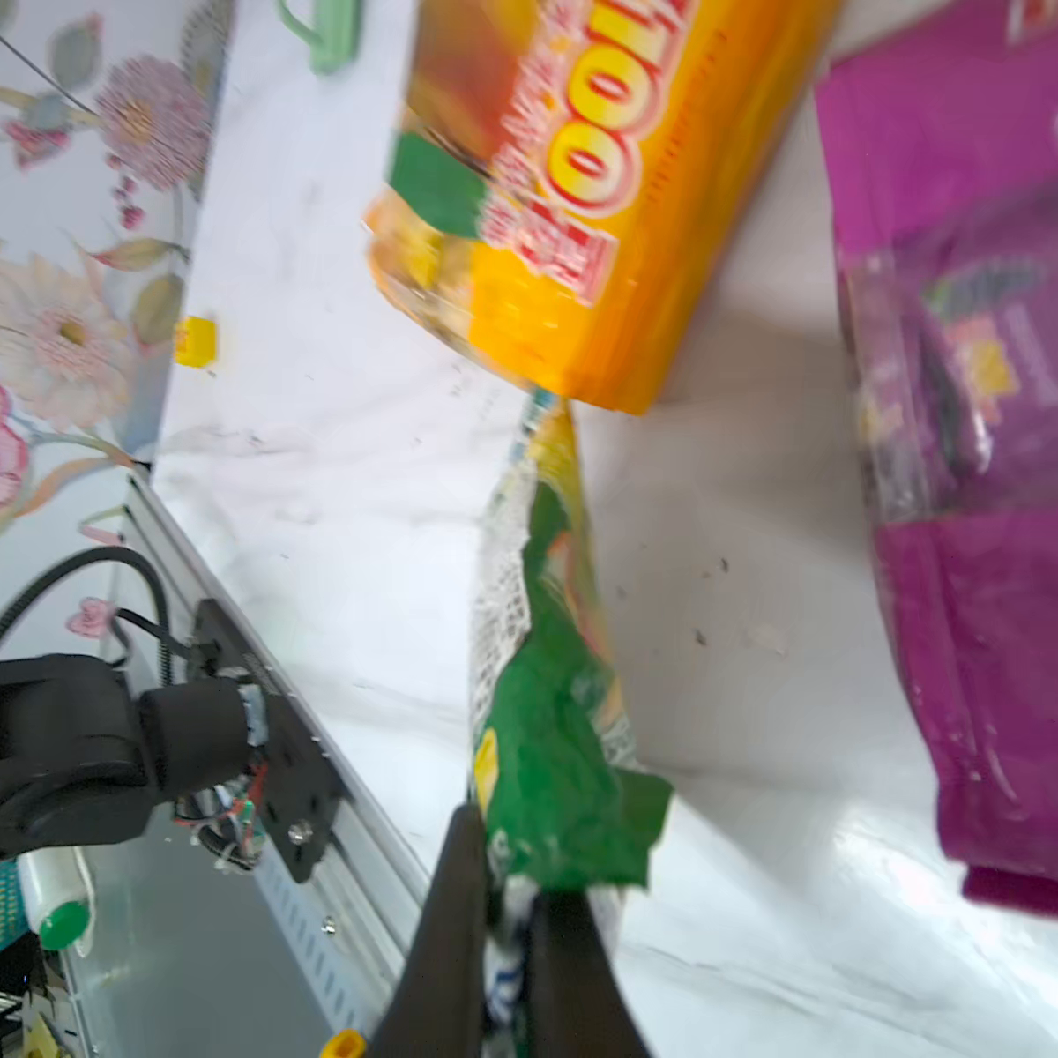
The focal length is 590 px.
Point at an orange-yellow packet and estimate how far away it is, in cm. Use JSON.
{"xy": [589, 122], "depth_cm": 14.7}
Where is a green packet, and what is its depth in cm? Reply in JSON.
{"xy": [571, 809], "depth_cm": 7.8}
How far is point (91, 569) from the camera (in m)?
0.601
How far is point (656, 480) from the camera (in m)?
0.207
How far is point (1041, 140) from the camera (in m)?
0.098
